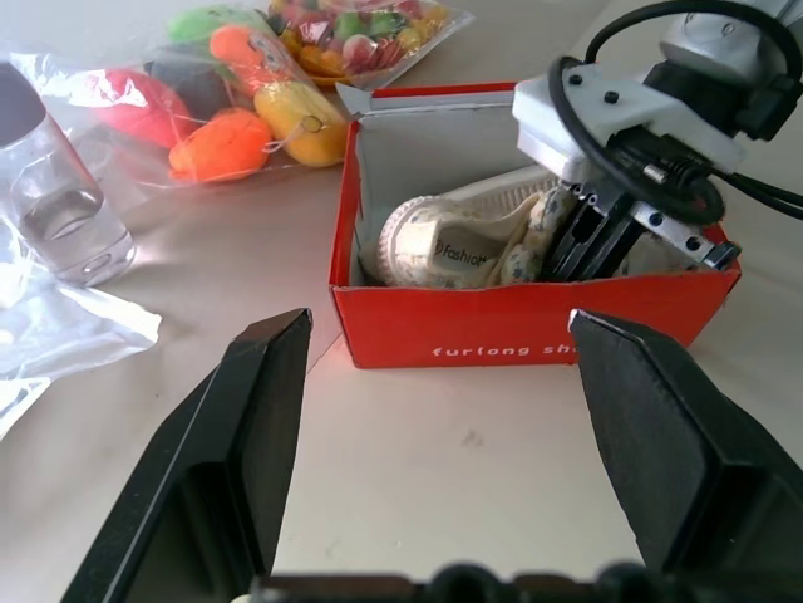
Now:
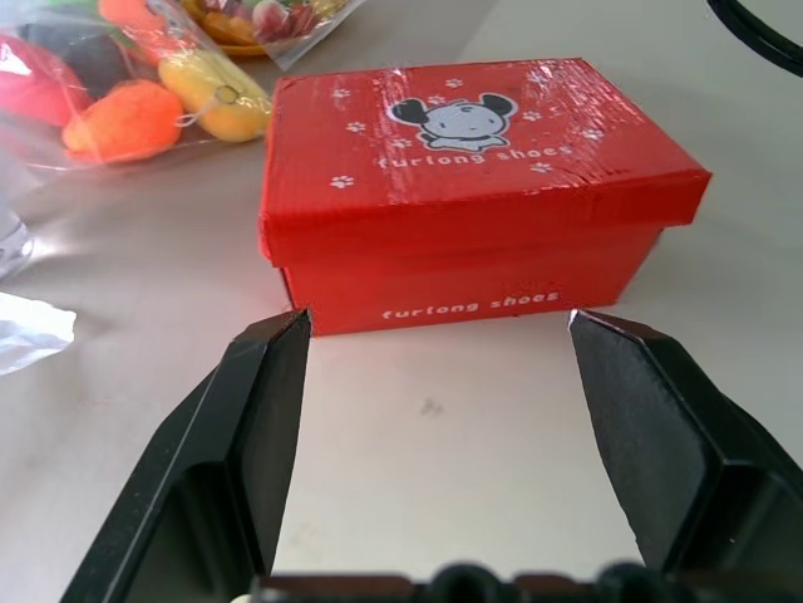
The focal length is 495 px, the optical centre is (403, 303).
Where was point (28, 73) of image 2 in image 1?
[145, 105]
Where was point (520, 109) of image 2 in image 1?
moved
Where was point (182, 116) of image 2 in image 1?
[270, 142]
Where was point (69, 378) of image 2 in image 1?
[150, 375]
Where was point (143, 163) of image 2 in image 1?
[234, 184]
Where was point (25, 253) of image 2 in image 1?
[128, 258]
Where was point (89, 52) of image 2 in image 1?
[198, 85]
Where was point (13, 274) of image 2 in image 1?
[116, 277]
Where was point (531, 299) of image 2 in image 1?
hidden
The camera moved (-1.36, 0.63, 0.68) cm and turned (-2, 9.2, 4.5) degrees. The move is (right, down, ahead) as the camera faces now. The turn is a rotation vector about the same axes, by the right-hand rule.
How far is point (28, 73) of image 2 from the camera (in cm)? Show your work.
Match in image 1: (145, 105)
Lens distortion: too large to triangulate
Depth by eye ≈ 28.0 cm
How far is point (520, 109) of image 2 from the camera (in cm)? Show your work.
Match in image 1: it moved, so can't triangulate
Depth by eye ≈ 25.5 cm
